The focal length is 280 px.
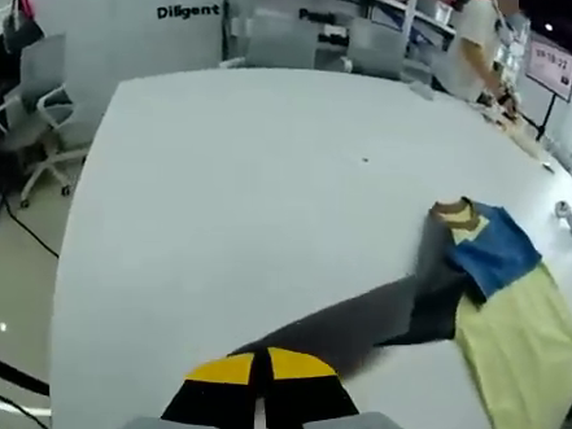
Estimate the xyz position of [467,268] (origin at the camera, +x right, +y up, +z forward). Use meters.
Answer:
(0.235, -0.065, 0.293)

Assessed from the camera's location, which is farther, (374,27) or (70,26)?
(374,27)

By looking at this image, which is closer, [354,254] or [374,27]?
[354,254]

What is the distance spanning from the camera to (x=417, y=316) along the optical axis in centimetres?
25.9

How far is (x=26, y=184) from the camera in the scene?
1.254 m

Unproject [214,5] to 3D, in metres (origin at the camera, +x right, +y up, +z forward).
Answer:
(-0.540, 1.812, 1.814)

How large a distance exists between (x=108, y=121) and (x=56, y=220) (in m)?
1.143

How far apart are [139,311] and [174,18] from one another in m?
2.446

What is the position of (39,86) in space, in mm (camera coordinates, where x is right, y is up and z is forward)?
(-1472, 839, 1041)

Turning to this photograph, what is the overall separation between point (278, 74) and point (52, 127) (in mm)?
1301

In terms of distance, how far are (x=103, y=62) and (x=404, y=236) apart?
245.8 centimetres

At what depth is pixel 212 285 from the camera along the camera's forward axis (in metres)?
0.258

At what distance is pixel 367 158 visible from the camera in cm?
48.0

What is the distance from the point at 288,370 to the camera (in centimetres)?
8.5

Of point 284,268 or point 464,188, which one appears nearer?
point 284,268

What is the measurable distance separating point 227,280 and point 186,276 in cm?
4.3

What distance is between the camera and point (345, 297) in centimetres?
27.1

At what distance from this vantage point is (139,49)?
177.1cm

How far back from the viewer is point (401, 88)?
0.971 metres

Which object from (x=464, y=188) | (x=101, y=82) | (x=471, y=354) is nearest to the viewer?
(x=471, y=354)

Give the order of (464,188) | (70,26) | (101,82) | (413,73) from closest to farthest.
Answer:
(464,188) → (70,26) → (101,82) → (413,73)

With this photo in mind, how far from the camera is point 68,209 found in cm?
122.4

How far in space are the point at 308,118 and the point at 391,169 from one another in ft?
0.690
